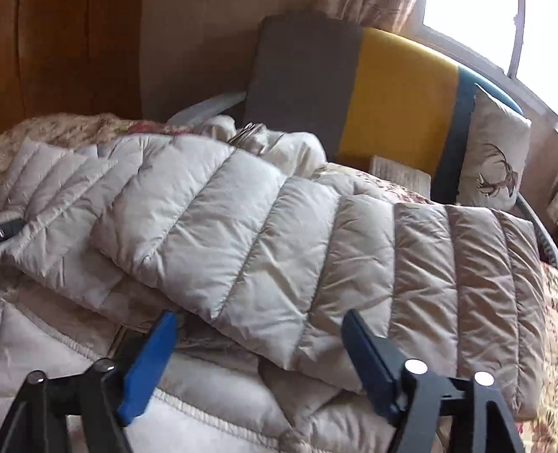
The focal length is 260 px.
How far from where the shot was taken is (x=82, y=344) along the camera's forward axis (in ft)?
0.409

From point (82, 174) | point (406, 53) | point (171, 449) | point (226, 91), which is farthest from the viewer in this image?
point (226, 91)

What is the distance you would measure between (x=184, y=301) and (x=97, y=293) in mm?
63

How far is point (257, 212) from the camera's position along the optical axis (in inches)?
6.54

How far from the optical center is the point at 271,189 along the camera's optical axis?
0.615 feet

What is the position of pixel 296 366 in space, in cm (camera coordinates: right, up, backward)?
(1.0, -7.0, -12.0)

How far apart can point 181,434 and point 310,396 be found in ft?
0.245

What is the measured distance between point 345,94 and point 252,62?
35.7cm

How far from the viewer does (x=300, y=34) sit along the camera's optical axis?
2.508ft

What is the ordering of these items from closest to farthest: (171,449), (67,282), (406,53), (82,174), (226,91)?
1. (171,449)
2. (67,282)
3. (82,174)
4. (406,53)
5. (226,91)

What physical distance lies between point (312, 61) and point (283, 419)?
97.5 cm

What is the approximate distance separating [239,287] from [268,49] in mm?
961

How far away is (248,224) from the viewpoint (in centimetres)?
15.7

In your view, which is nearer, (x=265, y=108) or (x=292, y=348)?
(x=292, y=348)

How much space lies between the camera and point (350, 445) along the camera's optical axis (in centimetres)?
10.5

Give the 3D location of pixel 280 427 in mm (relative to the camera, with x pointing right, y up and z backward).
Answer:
(3, -109, -112)

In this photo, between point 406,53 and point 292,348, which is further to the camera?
point 406,53

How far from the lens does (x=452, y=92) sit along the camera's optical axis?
71.0 cm

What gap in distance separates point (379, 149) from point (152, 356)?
0.939 meters

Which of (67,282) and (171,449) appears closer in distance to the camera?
(171,449)

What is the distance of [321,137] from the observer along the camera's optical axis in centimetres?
89.0

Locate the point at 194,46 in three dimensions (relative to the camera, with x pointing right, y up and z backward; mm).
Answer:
(-396, 922, -1050)

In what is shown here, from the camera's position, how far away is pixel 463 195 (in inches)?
30.27
